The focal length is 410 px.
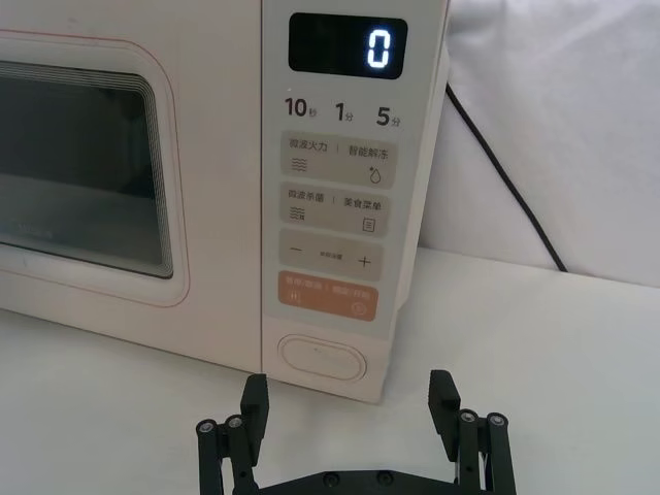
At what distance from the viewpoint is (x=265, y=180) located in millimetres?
211

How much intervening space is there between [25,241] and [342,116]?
249 mm

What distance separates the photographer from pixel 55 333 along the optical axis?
314 millimetres

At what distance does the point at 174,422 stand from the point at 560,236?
432mm

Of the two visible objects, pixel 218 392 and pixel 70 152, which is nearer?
pixel 70 152

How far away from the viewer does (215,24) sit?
18.6cm

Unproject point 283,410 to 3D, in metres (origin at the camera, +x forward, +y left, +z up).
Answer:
(0.265, 0.030, -0.105)

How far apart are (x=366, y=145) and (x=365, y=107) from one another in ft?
0.056

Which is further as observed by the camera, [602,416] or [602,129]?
[602,129]

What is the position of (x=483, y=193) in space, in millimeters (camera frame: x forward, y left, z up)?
(467, -178, 66)

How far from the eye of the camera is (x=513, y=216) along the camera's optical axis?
46.7 cm

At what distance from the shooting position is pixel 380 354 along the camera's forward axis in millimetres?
239

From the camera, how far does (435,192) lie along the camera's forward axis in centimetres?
48.7

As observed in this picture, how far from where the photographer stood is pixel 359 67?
177 mm

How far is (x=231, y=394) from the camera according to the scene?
10.76 inches

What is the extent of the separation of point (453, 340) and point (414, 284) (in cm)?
9.5

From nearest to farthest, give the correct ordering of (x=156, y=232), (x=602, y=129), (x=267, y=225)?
1. (x=267, y=225)
2. (x=156, y=232)
3. (x=602, y=129)

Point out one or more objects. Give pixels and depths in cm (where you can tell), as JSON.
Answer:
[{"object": "large blank button", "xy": [322, 359], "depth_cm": 25.1}, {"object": "black power cord", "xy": [505, 175]}, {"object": "door", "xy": [207, 155], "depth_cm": 21.5}]
